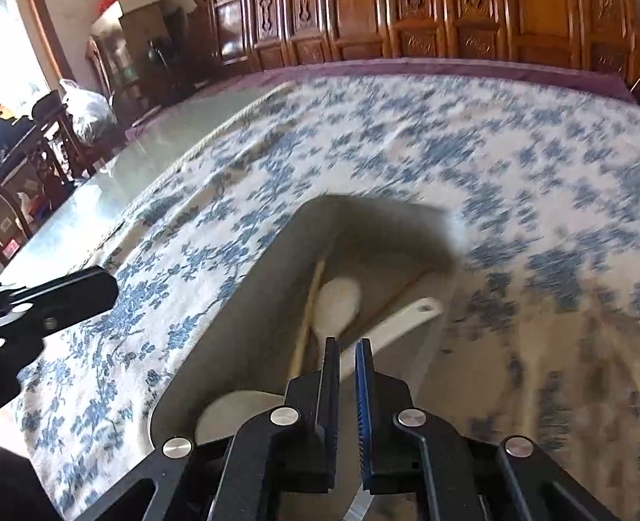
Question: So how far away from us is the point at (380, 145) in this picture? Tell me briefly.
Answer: Measured from the camera, the point at (380, 145) is 39 centimeters away.

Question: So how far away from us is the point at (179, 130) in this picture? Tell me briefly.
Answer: Measured from the camera, the point at (179, 130) is 70 centimeters away.

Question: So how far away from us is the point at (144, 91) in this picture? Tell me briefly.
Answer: Measured from the camera, the point at (144, 91) is 149 centimeters away.

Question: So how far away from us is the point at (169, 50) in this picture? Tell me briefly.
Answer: Measured from the camera, the point at (169, 50) is 146 centimeters away.

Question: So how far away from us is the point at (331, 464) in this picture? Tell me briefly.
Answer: Measured from the camera, the point at (331, 464) is 7 centimeters away.

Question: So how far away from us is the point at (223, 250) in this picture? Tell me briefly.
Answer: Measured from the camera, the point at (223, 250) is 33 centimeters away.

